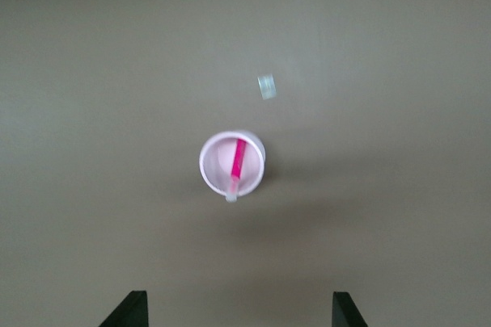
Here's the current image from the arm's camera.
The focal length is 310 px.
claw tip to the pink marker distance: 0.321 m
